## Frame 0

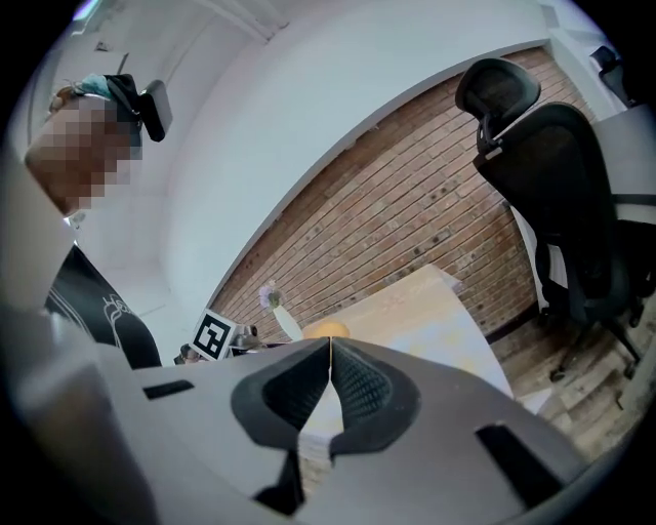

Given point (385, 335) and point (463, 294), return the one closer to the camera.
point (385, 335)
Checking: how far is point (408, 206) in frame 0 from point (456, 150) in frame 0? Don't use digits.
forty centimetres
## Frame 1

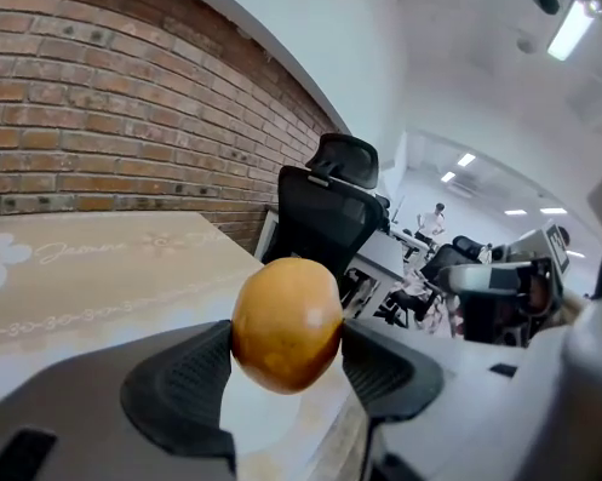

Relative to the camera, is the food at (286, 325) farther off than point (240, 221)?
no
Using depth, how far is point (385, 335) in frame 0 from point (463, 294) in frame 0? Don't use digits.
sixty-five centimetres
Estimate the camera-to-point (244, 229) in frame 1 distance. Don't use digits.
one hundred two centimetres
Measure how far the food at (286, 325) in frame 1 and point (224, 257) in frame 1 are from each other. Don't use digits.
thirty-five centimetres
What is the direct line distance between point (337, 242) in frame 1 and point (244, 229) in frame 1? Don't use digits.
fifty-five centimetres
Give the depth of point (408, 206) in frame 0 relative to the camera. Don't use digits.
seventy centimetres
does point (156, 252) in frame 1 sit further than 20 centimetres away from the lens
yes
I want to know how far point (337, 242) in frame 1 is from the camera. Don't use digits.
seventy-seven centimetres
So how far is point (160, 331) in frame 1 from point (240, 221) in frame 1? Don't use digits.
eighty-three centimetres
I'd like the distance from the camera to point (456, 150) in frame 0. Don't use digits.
fifty-three centimetres
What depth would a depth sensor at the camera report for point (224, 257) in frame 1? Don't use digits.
thirty-nine centimetres
